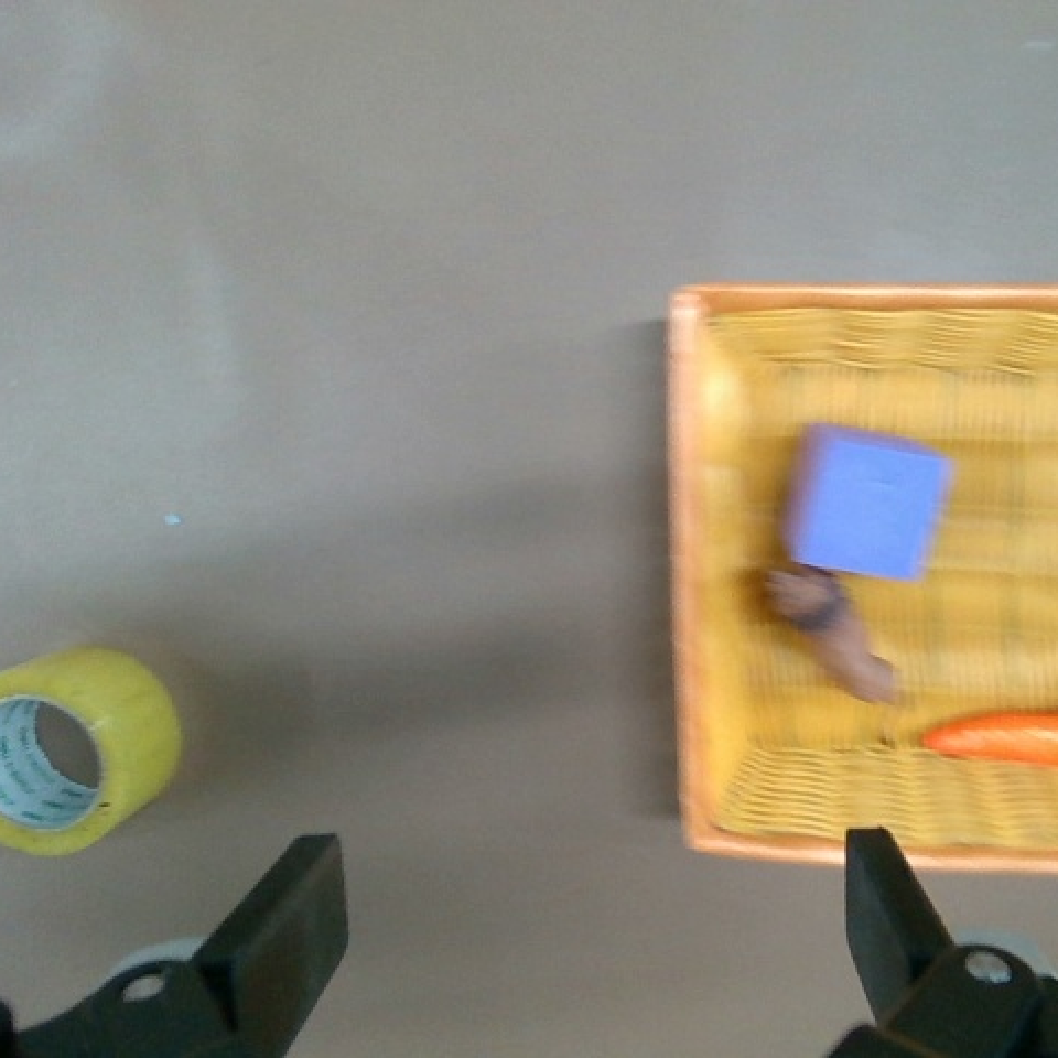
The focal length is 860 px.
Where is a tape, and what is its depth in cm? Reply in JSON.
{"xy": [40, 810], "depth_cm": 49.0}
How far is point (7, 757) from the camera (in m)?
0.496
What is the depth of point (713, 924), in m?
0.502
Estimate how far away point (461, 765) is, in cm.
50.1
